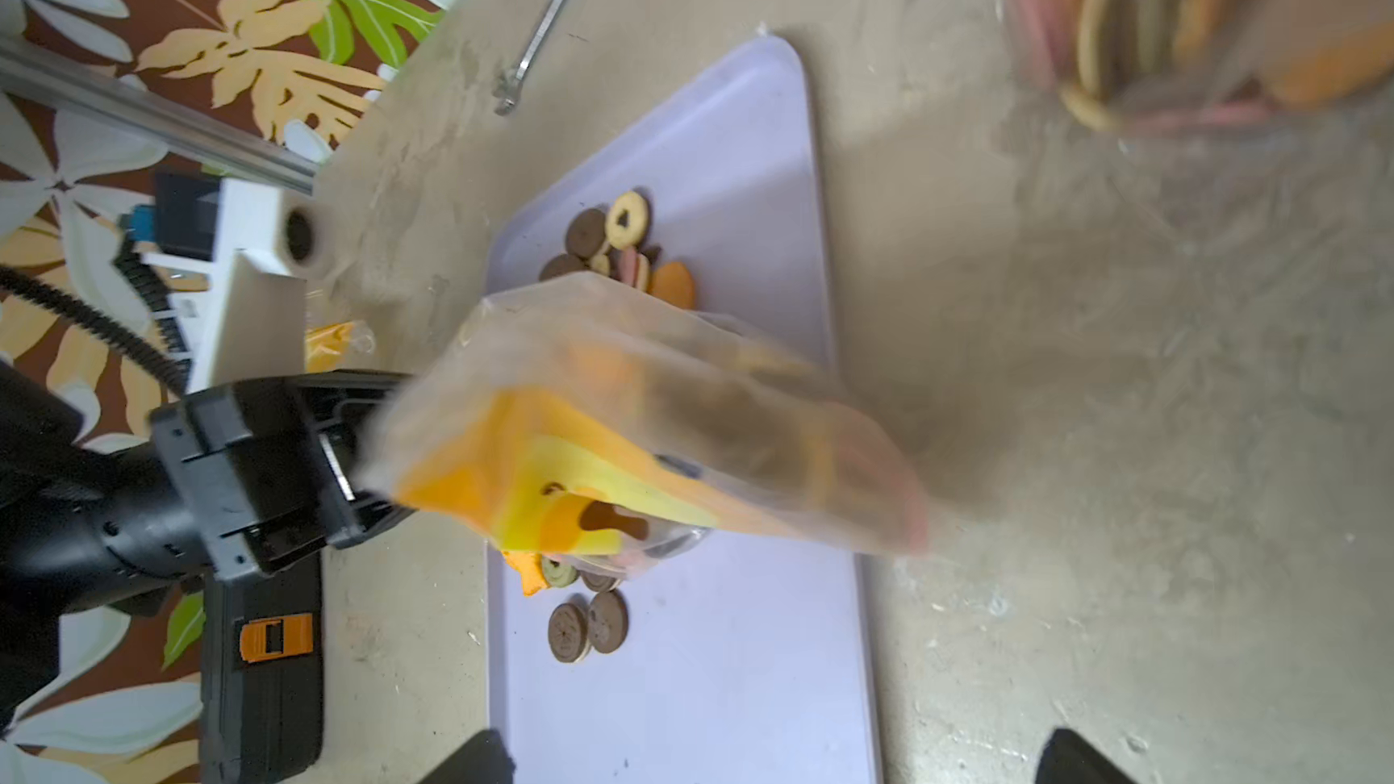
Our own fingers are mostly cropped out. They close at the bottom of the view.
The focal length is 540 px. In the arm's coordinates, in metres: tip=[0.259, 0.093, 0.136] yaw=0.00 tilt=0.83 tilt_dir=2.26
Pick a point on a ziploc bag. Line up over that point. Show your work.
Ziploc bag: at (605, 419)
Spot straight below the gripper: (969, 649)
Error right in the picture ≈ -0.050 m
Error up in the picture ≈ 0.062 m
Picture right, in the arm's axes = (cos(yaw), sin(yaw)) = (cos(0.00), sin(0.00)) = (1.000, 0.000)
Picture up, in the arm's axes = (-sin(yaw), cos(yaw)) = (0.000, 1.000)
Move = error right × picture right + error up × picture up = -0.050 × (1.000, 0.000) + 0.062 × (0.000, 1.000) = (-0.050, 0.062) m
New position = tip + move = (0.259, 0.093) + (-0.050, 0.062) = (0.209, 0.155) m
Length of the move = √((-0.050)² + 0.062²) = 0.080 m
Lined up to begin with (within 0.02 m)? 0.080 ≥ 0.02, so no
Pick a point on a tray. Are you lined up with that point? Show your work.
Tray: at (690, 748)
Spot straight below the gripper: (969, 649)
Error right in the picture ≈ -0.134 m
Error up in the picture ≈ -0.058 m
Picture right, in the arm's axes = (cos(yaw), sin(yaw)) = (cos(0.00), sin(0.00)) = (1.000, 0.000)
Picture up, in the arm's axes = (-sin(yaw), cos(yaw)) = (0.000, 1.000)
Move = error right × picture right + error up × picture up = -0.134 × (1.000, 0.000) + (-0.058) × (0.000, 1.000) = (-0.134, -0.058) m
New position = tip + move = (0.259, 0.093) + (-0.134, -0.058) = (0.125, 0.035) m
Length of the move = √((-0.134)² + (-0.058)²) = 0.146 m
Lined up (within 0.02 m)? 0.146 ≥ 0.02, so no
